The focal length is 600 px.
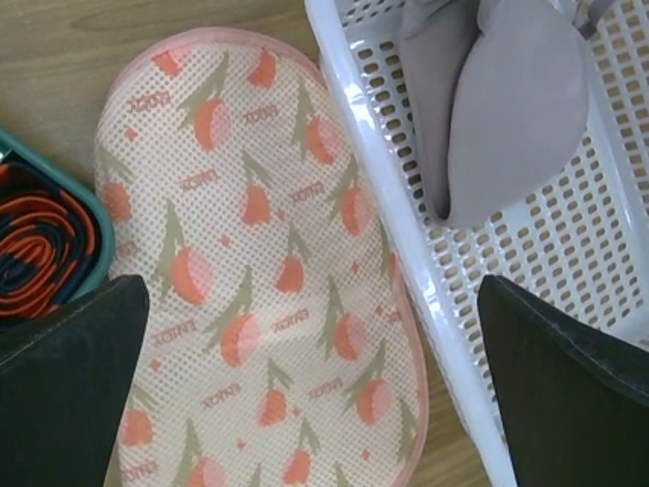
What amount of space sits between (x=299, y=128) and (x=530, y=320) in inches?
10.25

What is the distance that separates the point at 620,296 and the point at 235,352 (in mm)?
301

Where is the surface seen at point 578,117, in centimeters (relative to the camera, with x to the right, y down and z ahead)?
(16.3, -8.1, 37.6)

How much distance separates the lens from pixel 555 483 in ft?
0.34

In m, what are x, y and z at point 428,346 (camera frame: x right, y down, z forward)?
(0.071, 0.070, 0.409)

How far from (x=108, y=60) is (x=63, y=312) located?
0.26 metres

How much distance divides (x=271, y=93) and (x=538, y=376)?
272 millimetres

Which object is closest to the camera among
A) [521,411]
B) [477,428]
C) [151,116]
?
[521,411]

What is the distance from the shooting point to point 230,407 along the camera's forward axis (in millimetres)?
339

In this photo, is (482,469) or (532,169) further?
(482,469)

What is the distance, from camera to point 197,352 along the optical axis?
12.79 inches

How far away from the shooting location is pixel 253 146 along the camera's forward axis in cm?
34.4

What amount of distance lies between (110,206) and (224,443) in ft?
0.48

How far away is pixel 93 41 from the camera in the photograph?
33.7cm

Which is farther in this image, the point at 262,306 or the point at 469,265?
the point at 469,265

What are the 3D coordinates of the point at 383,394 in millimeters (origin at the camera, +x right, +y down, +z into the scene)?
(36, 93, 373)

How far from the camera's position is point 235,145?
339 millimetres

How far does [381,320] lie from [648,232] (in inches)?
9.08

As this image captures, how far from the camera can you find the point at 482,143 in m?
0.35

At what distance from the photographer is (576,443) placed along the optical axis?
0.09 meters

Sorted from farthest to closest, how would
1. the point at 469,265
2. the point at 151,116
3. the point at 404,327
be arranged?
the point at 469,265 > the point at 404,327 > the point at 151,116

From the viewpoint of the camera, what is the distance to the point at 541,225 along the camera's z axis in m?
0.43

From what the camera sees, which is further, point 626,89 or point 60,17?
point 626,89
